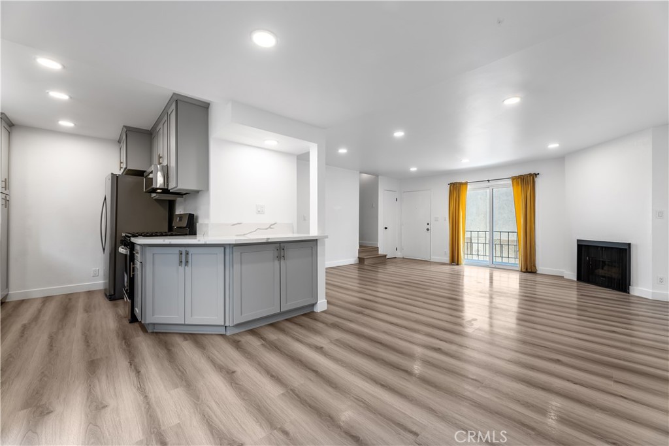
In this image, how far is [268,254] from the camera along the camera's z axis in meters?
3.11

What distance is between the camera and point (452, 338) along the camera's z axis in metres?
2.78

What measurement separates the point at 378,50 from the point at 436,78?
2.29ft

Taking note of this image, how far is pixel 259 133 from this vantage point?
329 cm

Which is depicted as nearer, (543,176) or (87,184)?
(87,184)

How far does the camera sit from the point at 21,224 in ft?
13.5

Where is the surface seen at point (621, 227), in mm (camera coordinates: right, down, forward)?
(4870, 83, 4758)

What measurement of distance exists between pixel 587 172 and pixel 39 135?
944cm

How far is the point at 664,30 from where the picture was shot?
2.05m

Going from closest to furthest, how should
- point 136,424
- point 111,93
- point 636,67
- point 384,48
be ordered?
point 136,424, point 384,48, point 636,67, point 111,93

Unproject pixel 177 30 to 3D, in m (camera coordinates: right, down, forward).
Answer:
(-1.03, -1.26, 1.83)

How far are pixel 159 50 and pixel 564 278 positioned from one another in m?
7.58

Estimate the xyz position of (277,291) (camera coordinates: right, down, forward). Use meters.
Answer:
(-0.65, 0.78, 3.19)

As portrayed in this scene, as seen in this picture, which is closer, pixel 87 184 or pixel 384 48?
pixel 384 48

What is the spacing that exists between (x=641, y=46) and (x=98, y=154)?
6.90 meters

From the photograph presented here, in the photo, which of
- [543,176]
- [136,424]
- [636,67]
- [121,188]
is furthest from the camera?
[543,176]

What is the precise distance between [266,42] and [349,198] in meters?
5.87

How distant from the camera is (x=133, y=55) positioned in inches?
82.7

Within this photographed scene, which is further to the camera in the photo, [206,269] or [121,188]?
[121,188]

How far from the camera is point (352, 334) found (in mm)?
2887

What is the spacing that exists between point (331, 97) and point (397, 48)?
0.94 m

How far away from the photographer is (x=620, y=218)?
4762 millimetres

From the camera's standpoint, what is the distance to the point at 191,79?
248cm
